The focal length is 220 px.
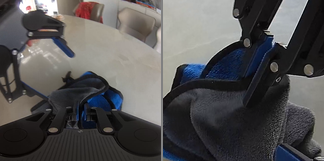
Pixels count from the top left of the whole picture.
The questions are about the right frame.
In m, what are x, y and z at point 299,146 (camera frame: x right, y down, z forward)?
(0.054, 0.060, 0.197)

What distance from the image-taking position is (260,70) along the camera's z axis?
177mm

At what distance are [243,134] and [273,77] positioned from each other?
56mm

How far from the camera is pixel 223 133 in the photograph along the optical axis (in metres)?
0.196

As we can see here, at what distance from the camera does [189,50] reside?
1.063 ft

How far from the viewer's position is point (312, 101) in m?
0.259

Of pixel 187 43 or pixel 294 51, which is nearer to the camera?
pixel 294 51

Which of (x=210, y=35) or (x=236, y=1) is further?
(x=210, y=35)

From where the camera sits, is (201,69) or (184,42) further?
(184,42)

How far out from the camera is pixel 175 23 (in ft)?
1.189

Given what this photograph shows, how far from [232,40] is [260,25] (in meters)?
0.145

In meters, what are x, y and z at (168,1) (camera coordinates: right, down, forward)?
(-0.144, -0.161, 0.402)

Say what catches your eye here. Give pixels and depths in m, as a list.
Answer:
- towel [233,128]: 0.193 m

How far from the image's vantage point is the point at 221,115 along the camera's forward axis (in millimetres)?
201

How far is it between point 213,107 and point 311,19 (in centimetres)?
12.1

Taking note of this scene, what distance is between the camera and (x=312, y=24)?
0.456ft

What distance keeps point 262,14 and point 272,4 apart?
0.012m

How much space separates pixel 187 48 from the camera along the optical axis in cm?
32.6
